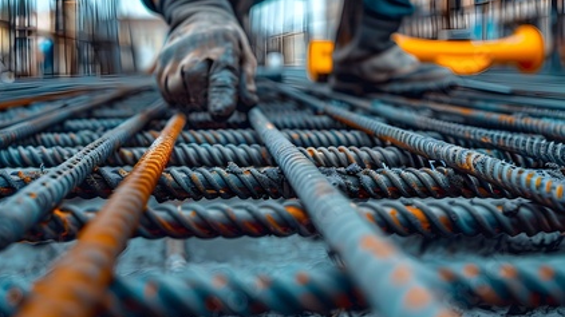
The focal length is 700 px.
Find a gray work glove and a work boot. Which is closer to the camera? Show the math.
Gray work glove: at (204, 50), depth ≈ 84.4 cm
Work boot: at (383, 63), depth ≈ 131.4 cm
Depths: 84.4 < 131.4
Closer to the camera: gray work glove
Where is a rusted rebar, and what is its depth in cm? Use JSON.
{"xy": [79, 277], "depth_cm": 41.7}
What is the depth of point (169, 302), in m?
0.457
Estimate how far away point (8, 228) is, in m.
0.472
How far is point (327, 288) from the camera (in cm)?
45.5
